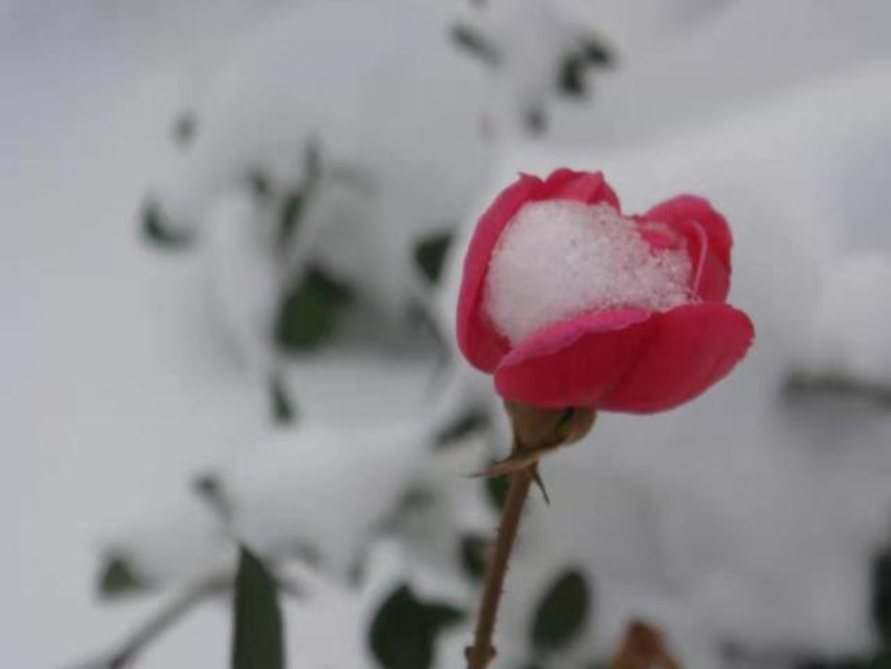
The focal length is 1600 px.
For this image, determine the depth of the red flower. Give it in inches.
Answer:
8.8in
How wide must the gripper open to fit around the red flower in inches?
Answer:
1.6in
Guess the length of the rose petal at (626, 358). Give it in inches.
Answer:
1.5in
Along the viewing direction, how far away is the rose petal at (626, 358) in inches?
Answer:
9.0in
